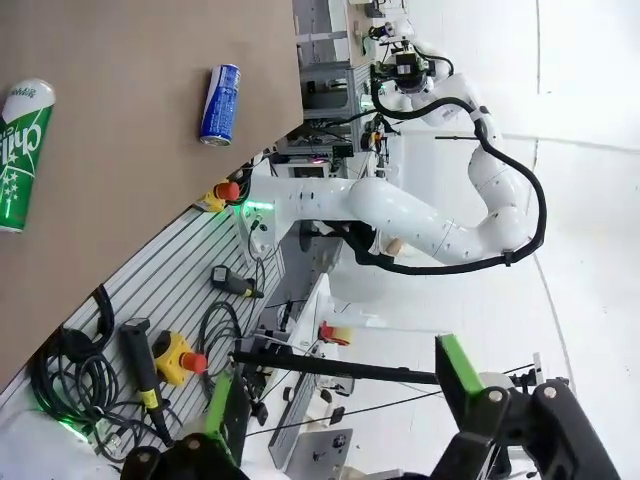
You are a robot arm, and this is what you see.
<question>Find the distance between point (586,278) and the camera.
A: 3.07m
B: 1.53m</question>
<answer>A</answer>
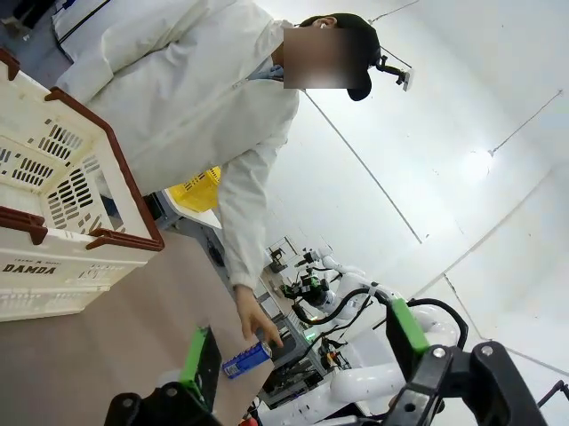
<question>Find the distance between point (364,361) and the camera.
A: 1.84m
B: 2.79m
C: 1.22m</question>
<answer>B</answer>
